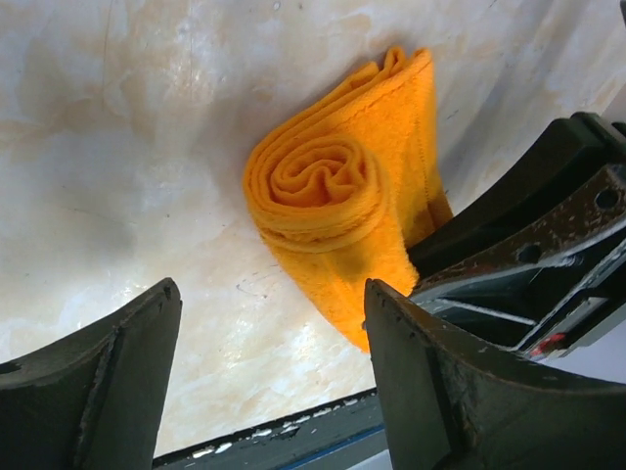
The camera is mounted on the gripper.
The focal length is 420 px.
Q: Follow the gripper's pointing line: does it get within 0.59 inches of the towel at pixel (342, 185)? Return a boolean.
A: False
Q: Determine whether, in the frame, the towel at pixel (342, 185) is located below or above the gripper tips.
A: Above
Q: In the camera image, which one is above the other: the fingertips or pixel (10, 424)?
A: The fingertips
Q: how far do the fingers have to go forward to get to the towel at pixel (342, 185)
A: About 1.2 inches
